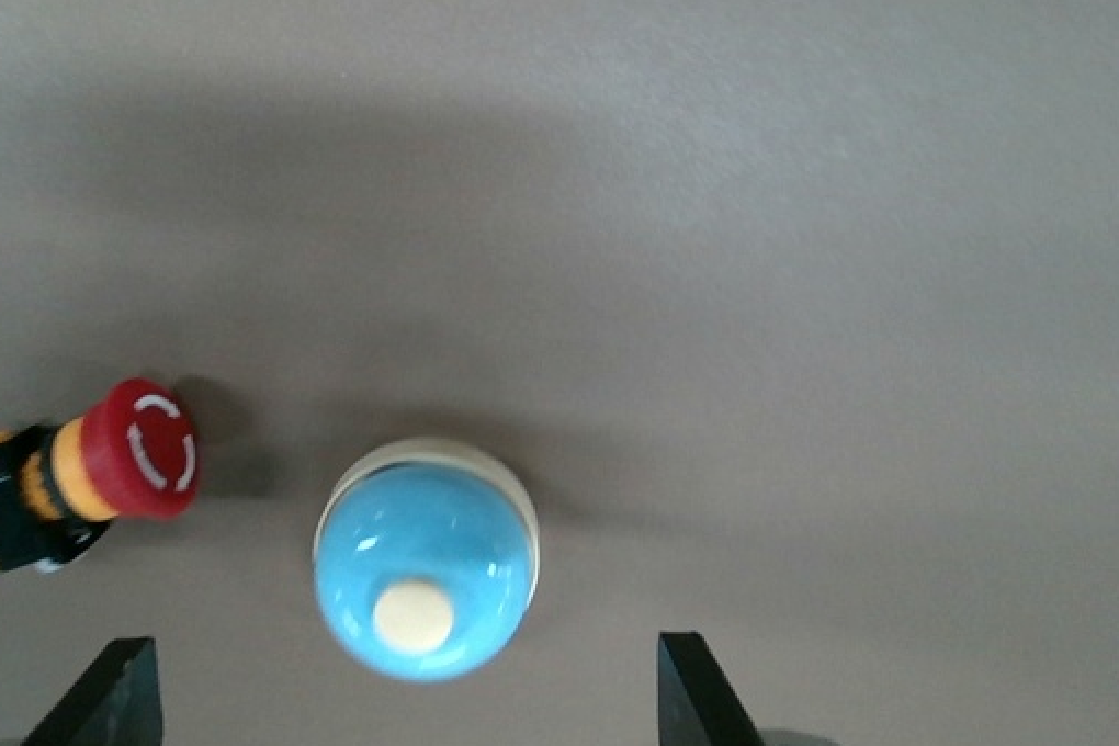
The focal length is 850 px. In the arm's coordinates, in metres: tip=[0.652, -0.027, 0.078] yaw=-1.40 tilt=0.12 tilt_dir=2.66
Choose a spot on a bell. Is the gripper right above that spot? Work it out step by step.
Bell: at (426, 560)
Where the gripper would land: (432, 536)
Error right in the picture ≈ -0.002 m
Error up in the picture ≈ -0.006 m
Picture right, in the arm's axes = (cos(yaw), sin(yaw)) = (cos(-1.40), sin(-1.40)) = (0.170, -0.985)
Picture up, in the arm's axes = (-sin(yaw), cos(yaw)) = (0.985, 0.170)
Move = error right · picture right + error up · picture up = -0.002 · (0.170, -0.985) + (-0.006) · (0.985, 0.170) = (-0.006, 0.001) m
New position = tip + move = (0.652, -0.027) + (-0.006, 0.001) = (0.646, -0.026) m
Distance to move = √((-0.006)² + 0.001²) = 0.006 m
Lined up (within 0.02 m)? 0.006 < 0.02, so yes
